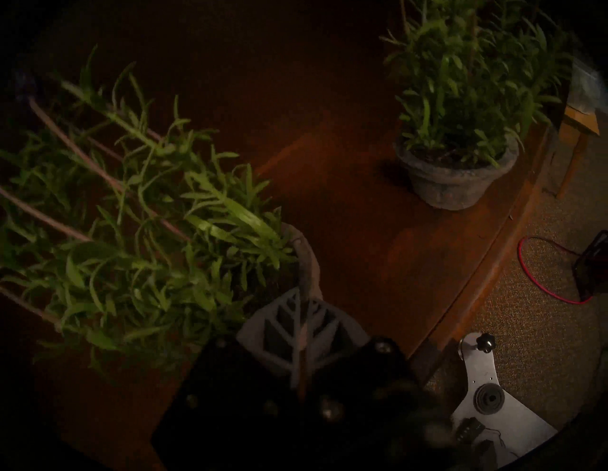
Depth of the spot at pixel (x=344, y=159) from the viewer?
28.5 cm
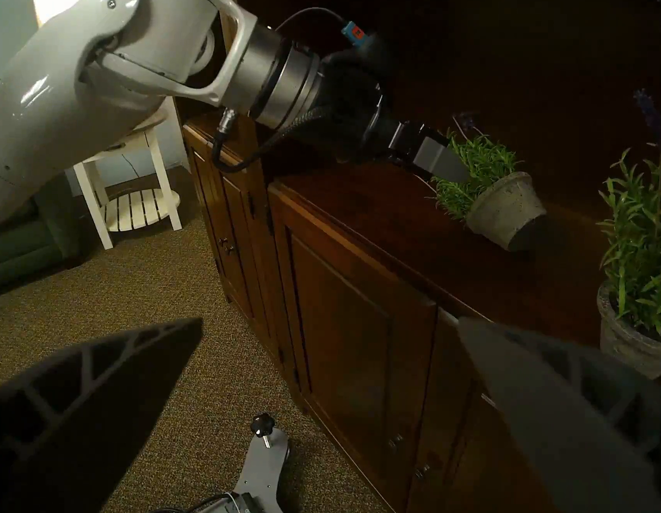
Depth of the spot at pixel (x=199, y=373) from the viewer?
128.0 cm
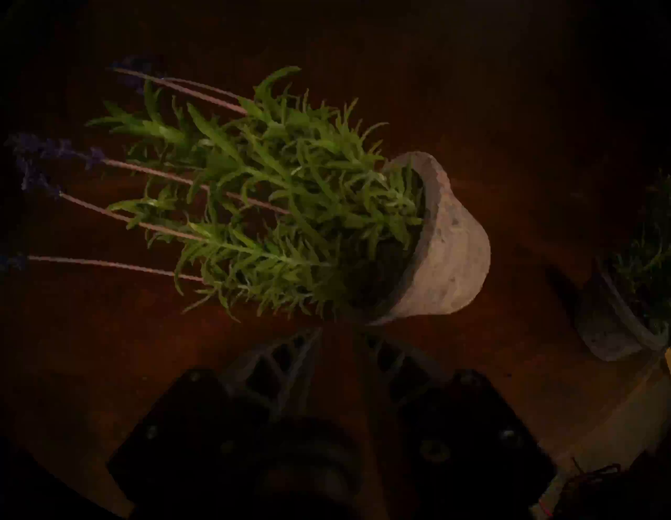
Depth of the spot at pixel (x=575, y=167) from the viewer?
32.3 cm
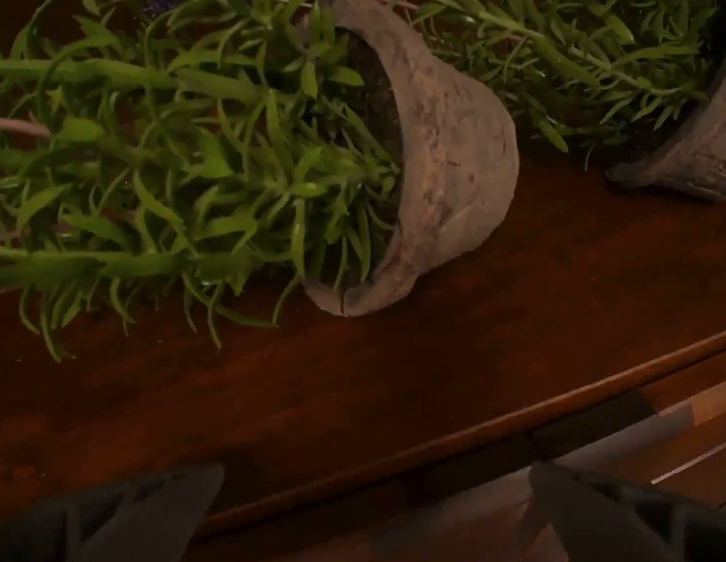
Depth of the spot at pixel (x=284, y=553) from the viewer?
12.3 cm
